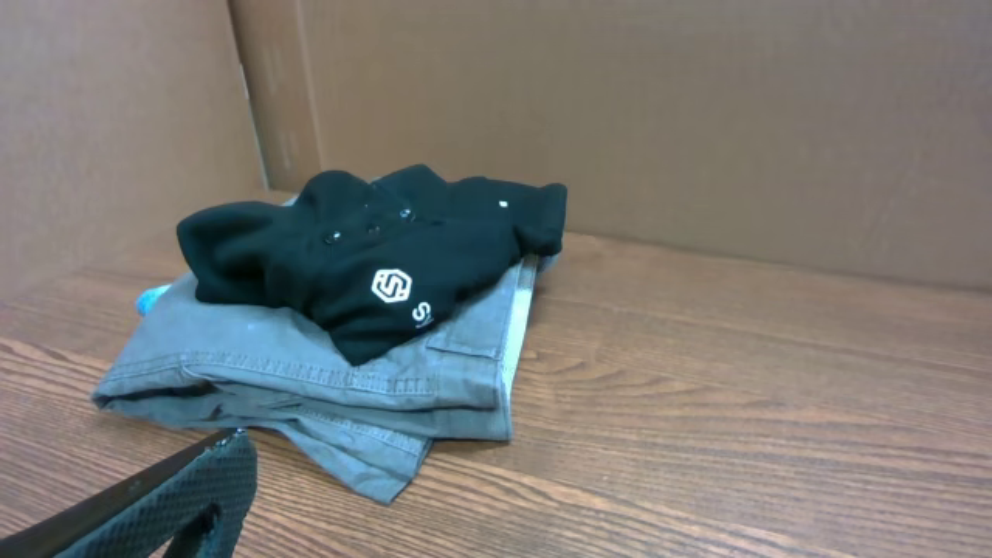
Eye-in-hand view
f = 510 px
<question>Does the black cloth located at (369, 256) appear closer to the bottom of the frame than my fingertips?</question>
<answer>No.</answer>
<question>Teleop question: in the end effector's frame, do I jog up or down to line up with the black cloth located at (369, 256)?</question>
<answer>Down.</answer>
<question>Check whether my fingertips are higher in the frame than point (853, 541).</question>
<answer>Yes.</answer>
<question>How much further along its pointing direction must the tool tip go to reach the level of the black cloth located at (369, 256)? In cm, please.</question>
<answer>21.6 cm.</answer>
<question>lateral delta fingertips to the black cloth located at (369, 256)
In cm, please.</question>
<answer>Left: 7.9 cm.</answer>
